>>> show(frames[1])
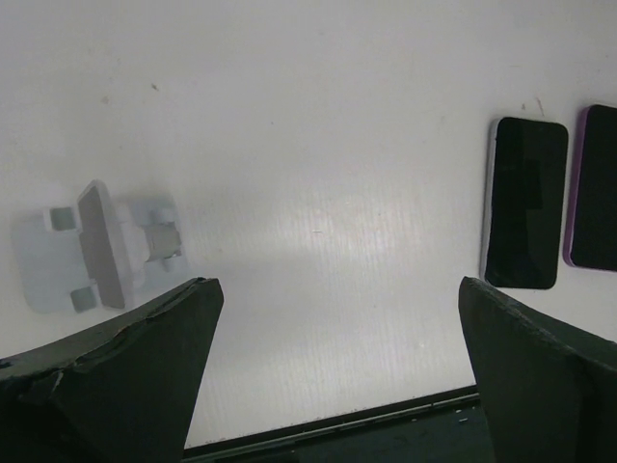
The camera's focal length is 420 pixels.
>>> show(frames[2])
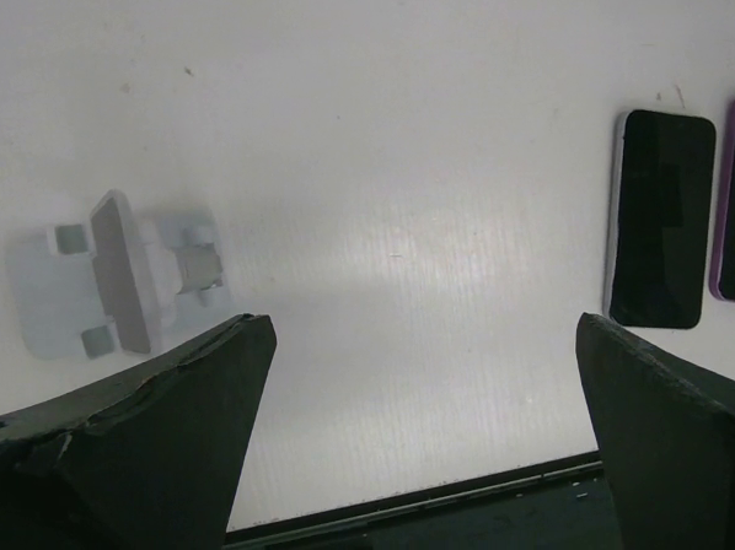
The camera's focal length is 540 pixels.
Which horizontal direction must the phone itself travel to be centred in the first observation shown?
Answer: left
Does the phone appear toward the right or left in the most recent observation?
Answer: right
